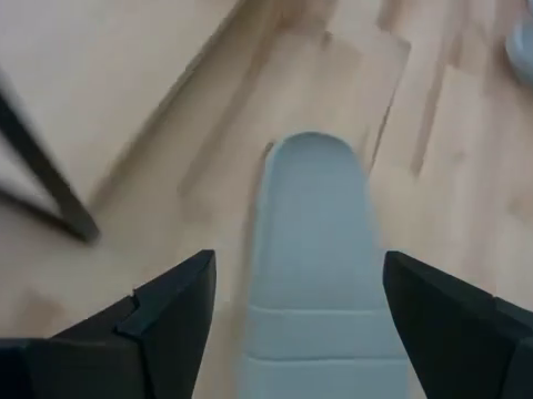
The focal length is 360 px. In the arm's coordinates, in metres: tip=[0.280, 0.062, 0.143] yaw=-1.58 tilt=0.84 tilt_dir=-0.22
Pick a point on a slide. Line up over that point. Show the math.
Slide: pixel (310, 255)
Spot straight below the gripper: (236, 329)
Gap right in the image ~ 0.045 m
Gap up in the image ~ 0.045 m
Image right, in the arm's axes = (cos(yaw), sin(yaw)) = (cos(-1.58), sin(-1.58)) = (-0.009, -1.000)
Image up, in the arm's axes = (-sin(yaw), cos(yaw)) = (1.000, -0.009)
Move = gap right * image right + gap up * image up = 0.045 * (-0.009, -1.000) + 0.045 * (1.000, -0.009) = (0.045, -0.045) m
New position = tip + move = (0.280, 0.062) + (0.045, -0.045) = (0.325, 0.017) m
Distance to move = sqrt(0.045**2 + (-0.045)**2) = 0.064 m
Lined up before moving (within 0.02 m)? 0.064 >= 0.02, so no
